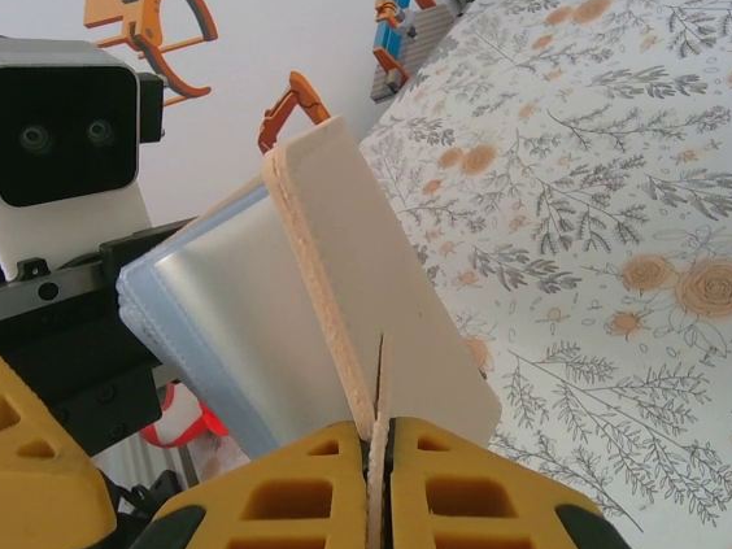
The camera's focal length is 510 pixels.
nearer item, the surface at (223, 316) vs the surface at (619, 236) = The surface at (223, 316)
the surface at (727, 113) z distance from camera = 0.35 m
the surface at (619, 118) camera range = 0.42 m
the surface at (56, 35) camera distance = 0.56 m
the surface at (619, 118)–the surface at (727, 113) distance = 0.08 m
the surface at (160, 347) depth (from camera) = 0.12 m
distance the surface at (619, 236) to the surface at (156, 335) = 0.33 m
